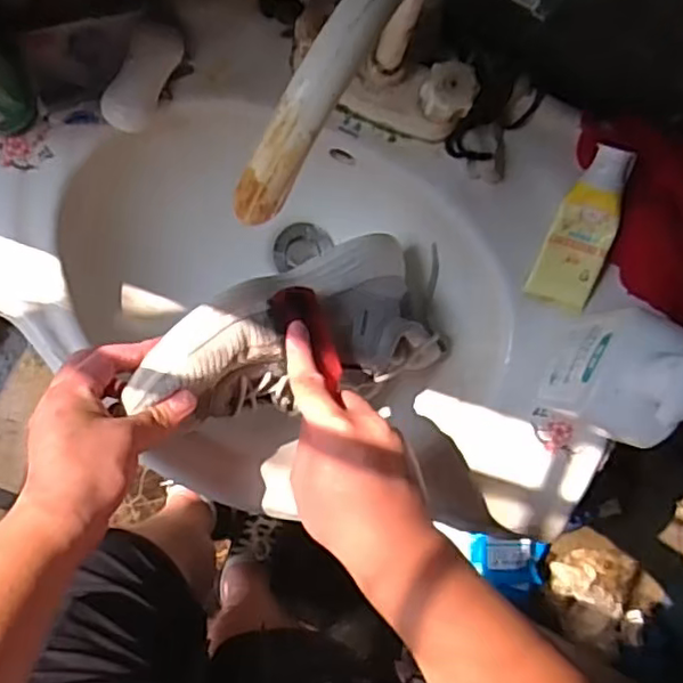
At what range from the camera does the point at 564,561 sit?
1271 mm

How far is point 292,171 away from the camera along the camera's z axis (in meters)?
0.343

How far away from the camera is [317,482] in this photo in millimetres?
452

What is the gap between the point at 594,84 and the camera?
52.8 cm

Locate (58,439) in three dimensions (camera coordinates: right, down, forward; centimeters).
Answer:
(-17.6, 6.1, 42.4)

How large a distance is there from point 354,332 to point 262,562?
745 millimetres

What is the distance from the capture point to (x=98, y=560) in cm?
66.2

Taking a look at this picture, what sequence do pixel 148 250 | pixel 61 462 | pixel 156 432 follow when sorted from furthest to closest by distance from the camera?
pixel 148 250
pixel 156 432
pixel 61 462

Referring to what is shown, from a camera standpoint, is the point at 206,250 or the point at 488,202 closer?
the point at 488,202

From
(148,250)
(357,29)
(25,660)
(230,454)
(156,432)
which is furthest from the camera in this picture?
(148,250)

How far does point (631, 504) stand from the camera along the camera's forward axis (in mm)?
1303

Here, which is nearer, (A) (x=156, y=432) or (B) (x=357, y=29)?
(B) (x=357, y=29)

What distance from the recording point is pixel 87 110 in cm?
55.2

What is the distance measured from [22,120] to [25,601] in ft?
1.216

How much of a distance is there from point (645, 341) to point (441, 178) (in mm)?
211

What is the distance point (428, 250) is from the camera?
642mm

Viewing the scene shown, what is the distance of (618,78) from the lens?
519mm

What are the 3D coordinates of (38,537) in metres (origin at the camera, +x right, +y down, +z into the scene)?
(-0.169, 0.109, 0.377)

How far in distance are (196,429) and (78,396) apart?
0.433 ft

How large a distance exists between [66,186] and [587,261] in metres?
0.412

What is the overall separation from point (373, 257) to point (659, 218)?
215mm

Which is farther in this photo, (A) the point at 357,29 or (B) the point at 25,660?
(B) the point at 25,660

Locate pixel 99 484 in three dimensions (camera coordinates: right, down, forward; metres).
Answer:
(-0.146, 0.086, 0.414)
